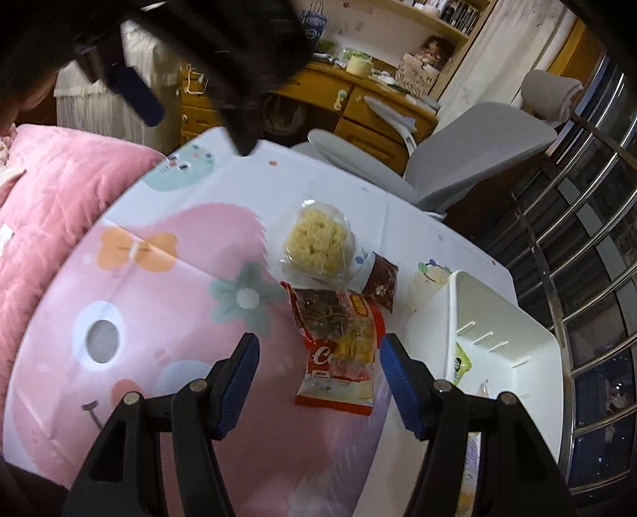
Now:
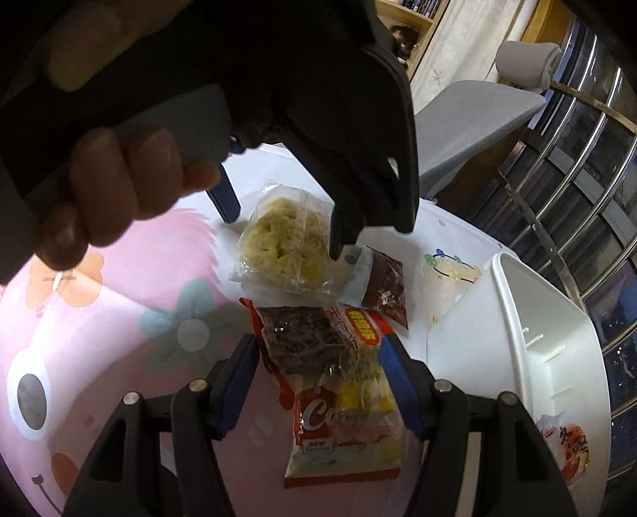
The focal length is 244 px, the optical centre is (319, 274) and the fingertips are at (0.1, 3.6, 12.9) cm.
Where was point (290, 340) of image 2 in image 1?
[313, 309]
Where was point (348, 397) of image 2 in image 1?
[343, 346]
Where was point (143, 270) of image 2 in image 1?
[210, 250]
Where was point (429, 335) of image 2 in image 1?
[407, 321]
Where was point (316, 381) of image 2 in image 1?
[325, 335]
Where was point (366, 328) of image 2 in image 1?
[361, 307]
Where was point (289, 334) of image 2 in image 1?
[312, 305]
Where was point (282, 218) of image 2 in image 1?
[315, 226]
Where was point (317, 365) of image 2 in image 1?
[328, 326]
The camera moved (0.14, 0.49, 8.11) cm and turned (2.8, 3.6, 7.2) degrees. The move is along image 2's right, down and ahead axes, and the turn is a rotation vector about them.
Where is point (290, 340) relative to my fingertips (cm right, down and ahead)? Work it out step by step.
In image 1: (313, 309)
Lens distortion: too large to triangulate
Depth by eye ≈ 11.8 cm
Right of the camera = (x - centre x) * depth / focal length = (290 - 319) * 11.8 / 244 = -1.4 cm
Down from the camera = (y - centre y) * depth / focal length = (340 - 274) * 11.8 / 244 = 3.2 cm
From the fingertips = (right, down, depth) - fingertips = (-1.4, 3.2, 11.8) - (0.1, 3.6, 12.9) = (-1.5, -0.4, -1.1) cm
Between the fingers? yes
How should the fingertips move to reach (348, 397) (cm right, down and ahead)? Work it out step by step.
In image 1: (343, 346)
Lens distortion: too large to triangulate
Depth by eye ≈ 11.0 cm
Right of the camera ≈ 1.4 cm
Down from the camera ≈ 6.1 cm
From the fingertips = (right, down, depth) - fingertips = (1.4, 6.1, 11.0) - (0.1, 3.6, 12.9) = (1.3, 2.5, -1.9) cm
Between the fingers? no
